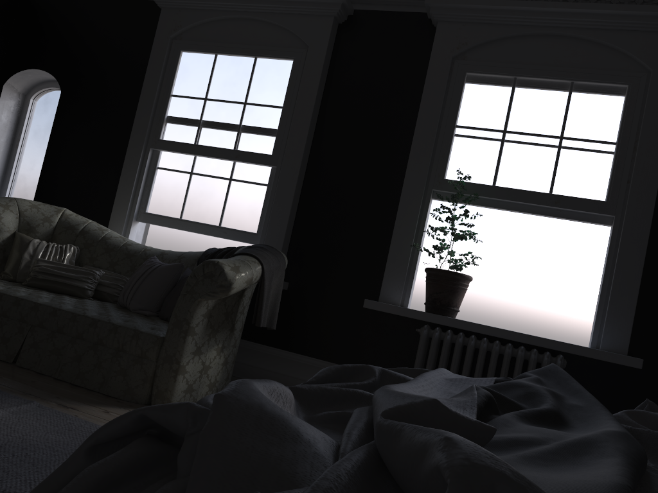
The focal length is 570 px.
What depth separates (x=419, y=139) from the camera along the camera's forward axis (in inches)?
185

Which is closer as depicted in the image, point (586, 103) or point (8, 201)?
point (586, 103)

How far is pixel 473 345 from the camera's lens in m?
4.13

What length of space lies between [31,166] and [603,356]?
6.16 meters

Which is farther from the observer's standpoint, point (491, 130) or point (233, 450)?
point (491, 130)

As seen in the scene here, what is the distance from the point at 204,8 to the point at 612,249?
425cm

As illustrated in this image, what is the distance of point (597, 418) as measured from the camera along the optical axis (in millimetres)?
1360

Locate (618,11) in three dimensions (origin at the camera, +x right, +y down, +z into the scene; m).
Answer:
(2.16, -1.84, 4.25)

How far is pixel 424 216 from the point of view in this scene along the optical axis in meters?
4.63

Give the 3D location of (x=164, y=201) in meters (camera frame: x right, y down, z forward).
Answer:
(-1.58, -0.55, 5.50)

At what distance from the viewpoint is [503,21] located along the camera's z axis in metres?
4.57

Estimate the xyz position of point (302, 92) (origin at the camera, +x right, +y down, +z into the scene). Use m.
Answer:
(-0.24, -1.48, 5.07)

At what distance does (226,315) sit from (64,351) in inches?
41.1

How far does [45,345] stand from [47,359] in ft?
0.37

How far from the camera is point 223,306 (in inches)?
145

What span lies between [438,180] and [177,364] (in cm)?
253

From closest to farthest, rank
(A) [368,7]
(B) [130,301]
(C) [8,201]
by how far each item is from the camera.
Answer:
(B) [130,301] → (C) [8,201] → (A) [368,7]

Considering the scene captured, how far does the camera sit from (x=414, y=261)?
460cm

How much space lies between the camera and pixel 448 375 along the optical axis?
189cm

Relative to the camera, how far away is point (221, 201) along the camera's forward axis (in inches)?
209

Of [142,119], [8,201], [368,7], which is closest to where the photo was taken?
[8,201]

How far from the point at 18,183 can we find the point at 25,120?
0.75 meters

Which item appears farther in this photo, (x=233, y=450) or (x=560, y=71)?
(x=560, y=71)
